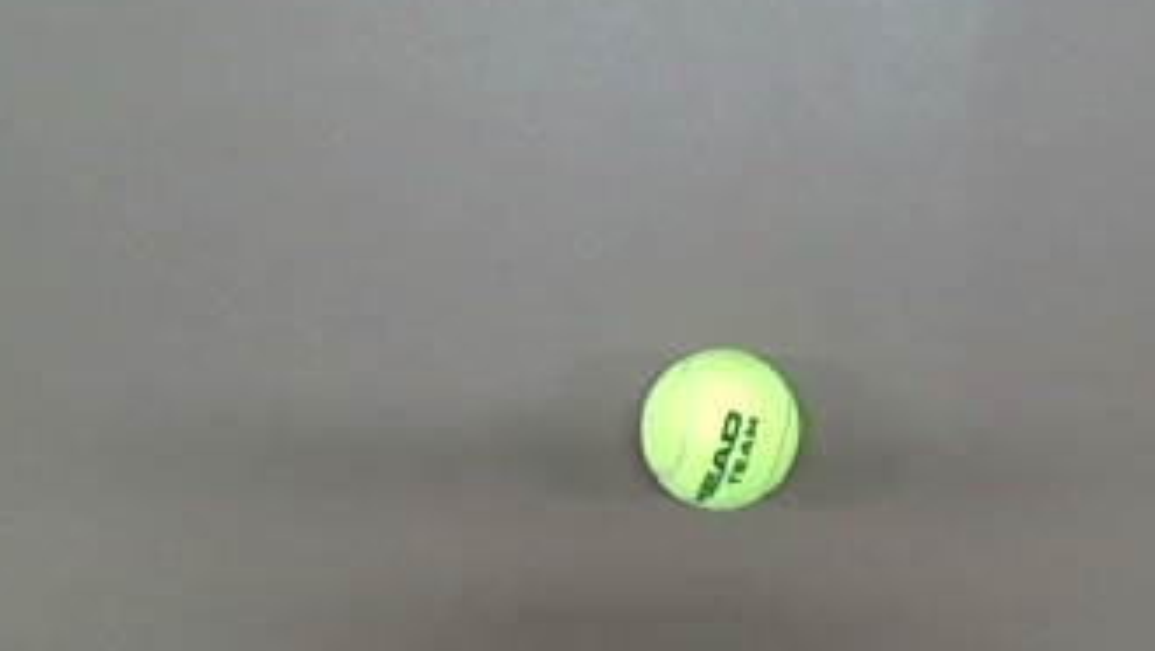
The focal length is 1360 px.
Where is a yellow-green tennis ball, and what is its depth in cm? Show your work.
Pixel: (722, 425)
Edges: (649, 393), (790, 464)
Span in pixels = √((790 − 649)² + (464 − 393)²) = 158 px
True span ≈ 6.9 cm
Depth = focal length × true span ÷ span in pixels = 1360 × 6.9 ÷ 158 = 59.4 cm
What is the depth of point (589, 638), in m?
0.643
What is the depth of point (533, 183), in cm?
61.0
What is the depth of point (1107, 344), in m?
0.621
